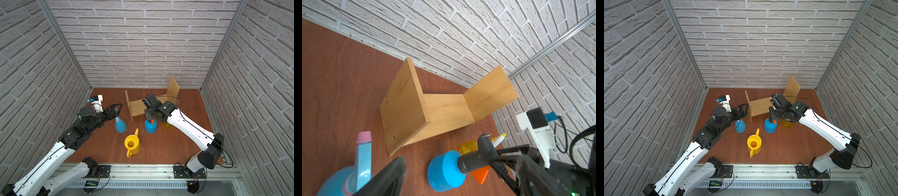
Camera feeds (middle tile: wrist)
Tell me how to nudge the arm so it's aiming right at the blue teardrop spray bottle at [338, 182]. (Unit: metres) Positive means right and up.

[-0.204, -0.124]

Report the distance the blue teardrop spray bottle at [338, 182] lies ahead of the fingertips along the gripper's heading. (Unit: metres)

0.051

